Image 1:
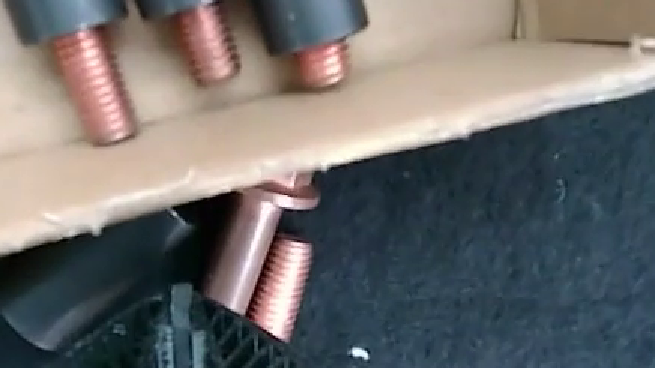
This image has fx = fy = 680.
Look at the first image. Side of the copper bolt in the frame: left.
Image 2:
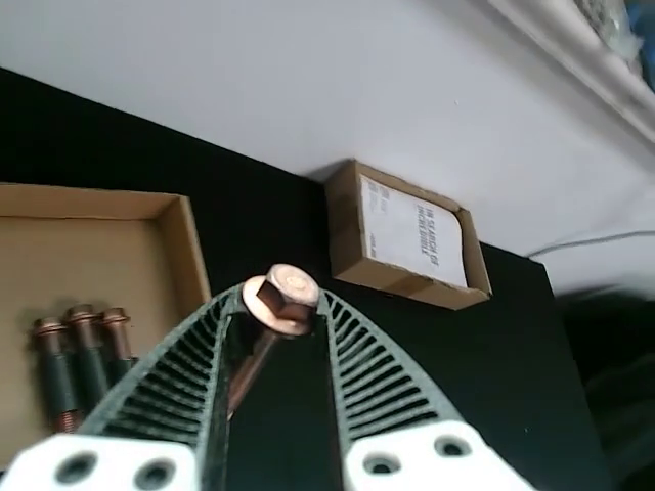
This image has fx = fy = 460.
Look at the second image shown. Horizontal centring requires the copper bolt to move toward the right.
